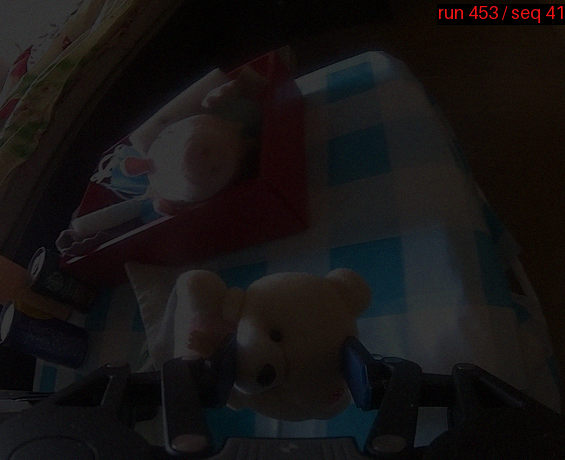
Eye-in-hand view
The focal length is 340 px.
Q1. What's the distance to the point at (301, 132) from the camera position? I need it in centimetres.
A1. 31.9 cm.

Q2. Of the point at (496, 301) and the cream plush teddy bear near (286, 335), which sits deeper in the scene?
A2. The point at (496, 301).

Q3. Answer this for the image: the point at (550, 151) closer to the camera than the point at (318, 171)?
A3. No.

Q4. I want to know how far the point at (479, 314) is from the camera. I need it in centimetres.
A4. 17.9 cm.

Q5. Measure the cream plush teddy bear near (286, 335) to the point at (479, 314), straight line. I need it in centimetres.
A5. 13.3 cm.

